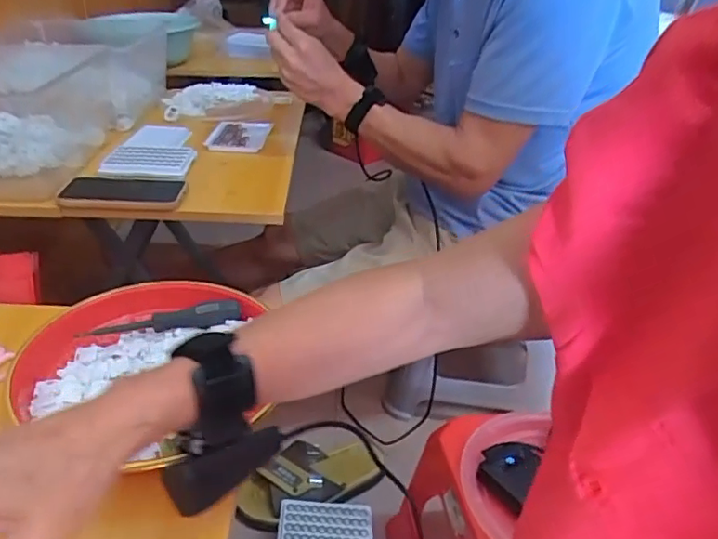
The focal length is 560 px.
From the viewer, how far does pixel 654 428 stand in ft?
0.780

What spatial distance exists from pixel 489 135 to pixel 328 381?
1.693ft

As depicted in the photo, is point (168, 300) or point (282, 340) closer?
point (282, 340)

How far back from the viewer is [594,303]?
267 mm

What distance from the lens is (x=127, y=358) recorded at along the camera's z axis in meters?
0.452

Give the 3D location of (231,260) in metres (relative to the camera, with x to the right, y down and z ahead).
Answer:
(-0.279, -0.019, 1.196)

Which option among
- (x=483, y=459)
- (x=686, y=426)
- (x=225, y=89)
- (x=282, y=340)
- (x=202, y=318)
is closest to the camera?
(x=686, y=426)

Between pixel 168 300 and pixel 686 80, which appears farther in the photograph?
pixel 168 300

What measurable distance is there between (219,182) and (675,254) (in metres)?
0.663

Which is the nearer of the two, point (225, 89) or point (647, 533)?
point (647, 533)

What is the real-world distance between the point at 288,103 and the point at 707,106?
3.283 feet

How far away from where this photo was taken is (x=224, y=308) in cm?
49.9

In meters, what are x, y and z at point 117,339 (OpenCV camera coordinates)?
(-0.216, 0.063, 0.476)

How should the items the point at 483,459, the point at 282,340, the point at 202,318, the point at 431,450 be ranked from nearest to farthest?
the point at 282,340 → the point at 202,318 → the point at 483,459 → the point at 431,450

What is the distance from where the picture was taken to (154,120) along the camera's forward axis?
3.198 feet

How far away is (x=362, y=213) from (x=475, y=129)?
0.418 metres

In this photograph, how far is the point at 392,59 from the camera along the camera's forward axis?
1.034 metres

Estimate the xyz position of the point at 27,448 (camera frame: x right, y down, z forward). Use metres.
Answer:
(-0.150, 0.081, 0.234)

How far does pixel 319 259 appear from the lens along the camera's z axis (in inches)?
46.37

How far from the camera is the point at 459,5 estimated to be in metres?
0.861

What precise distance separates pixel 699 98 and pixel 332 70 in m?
0.649

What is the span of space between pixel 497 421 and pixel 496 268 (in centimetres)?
44.9

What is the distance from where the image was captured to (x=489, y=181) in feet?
2.700
